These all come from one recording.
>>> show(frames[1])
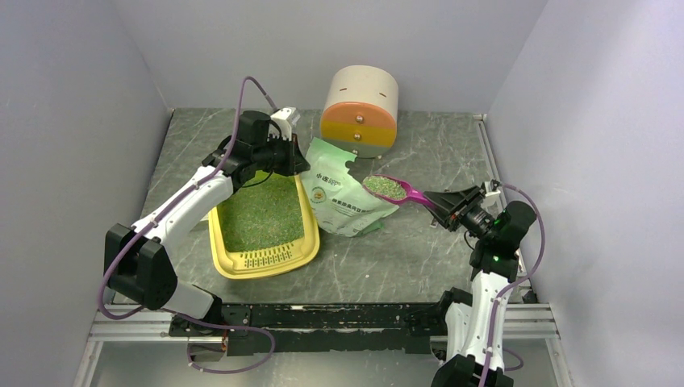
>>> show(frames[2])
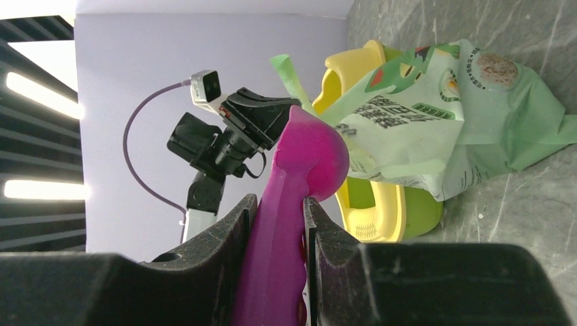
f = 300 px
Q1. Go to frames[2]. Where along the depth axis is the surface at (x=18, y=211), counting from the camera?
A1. 235.5 cm

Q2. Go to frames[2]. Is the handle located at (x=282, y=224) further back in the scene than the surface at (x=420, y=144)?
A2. No

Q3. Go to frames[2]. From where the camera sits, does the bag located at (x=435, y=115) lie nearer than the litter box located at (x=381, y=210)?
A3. Yes

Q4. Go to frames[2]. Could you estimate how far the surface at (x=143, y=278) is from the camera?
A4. 4.1 cm

